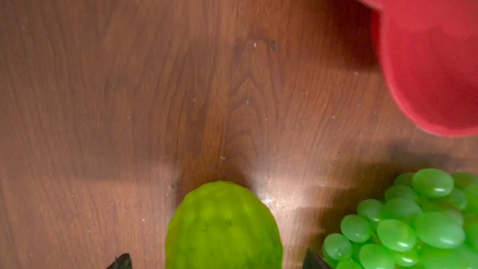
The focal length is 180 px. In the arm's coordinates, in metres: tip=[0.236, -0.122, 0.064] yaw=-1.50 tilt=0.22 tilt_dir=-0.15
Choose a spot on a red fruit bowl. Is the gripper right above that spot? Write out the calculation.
Red fruit bowl: at (423, 25)
Where the gripper would land: (217, 259)
Gap right in the picture ≈ 0.137 m
Gap up in the picture ≈ 0.120 m
Picture right, in the arm's axes = (cos(yaw), sin(yaw)) = (cos(-1.50), sin(-1.50)) = (0.071, -0.997)
Picture up, in the arm's axes = (-sin(yaw), cos(yaw)) = (0.997, 0.071)
Move = gap right * picture right + gap up * picture up = 0.137 * (0.071, -0.997) + 0.120 * (0.997, 0.071) = (0.129, -0.128) m
Target = tip + move = (0.236, -0.122) + (0.129, -0.128) = (0.365, -0.250) m
Distance to move = sqrt(0.129^2 + (-0.128)^2) = 0.182 m
Lined up (within 0.02 m)? 0.182 >= 0.02, so no
